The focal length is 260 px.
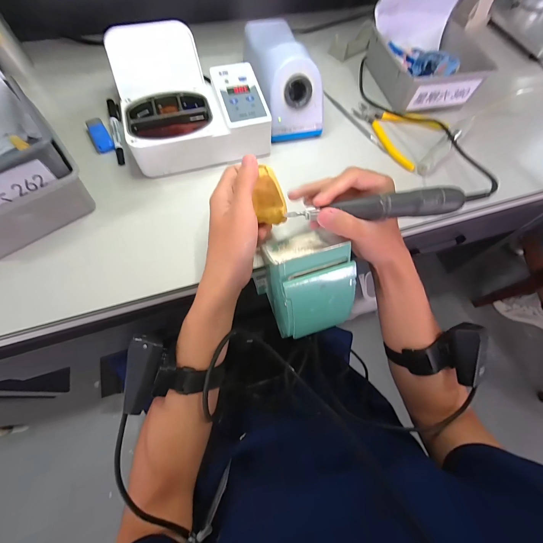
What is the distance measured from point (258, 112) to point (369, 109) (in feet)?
0.70

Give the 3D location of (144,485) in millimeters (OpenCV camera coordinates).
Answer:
(-124, 210, 259)

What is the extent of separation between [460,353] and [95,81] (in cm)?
78.3

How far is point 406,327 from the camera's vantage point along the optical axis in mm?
330

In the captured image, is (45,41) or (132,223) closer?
(132,223)

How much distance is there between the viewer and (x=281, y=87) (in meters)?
0.36

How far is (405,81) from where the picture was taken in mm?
409

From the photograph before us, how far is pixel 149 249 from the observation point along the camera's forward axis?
1.204 feet

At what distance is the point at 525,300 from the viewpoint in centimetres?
116.6

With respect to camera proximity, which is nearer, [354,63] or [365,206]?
[365,206]

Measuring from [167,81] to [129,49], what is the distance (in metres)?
0.06

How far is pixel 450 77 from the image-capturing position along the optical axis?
0.41 m

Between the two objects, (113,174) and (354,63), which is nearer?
(113,174)

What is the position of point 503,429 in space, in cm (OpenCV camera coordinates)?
(94.6, 64.5, 107.5)

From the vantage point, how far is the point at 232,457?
29.7 centimetres

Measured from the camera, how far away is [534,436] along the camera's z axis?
1042 millimetres

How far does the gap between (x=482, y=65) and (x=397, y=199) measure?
37.8cm

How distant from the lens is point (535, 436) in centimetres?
104.2

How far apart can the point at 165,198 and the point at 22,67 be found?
0.39 meters

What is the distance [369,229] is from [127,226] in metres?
0.31

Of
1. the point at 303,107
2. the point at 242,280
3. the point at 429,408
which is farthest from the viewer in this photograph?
the point at 303,107

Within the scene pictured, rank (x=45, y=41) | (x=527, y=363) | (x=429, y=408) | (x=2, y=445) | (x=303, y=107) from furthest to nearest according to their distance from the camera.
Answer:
(x=527, y=363), (x=2, y=445), (x=45, y=41), (x=303, y=107), (x=429, y=408)

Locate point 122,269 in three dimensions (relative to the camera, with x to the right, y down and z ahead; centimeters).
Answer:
(-19.9, -0.3, 35.3)
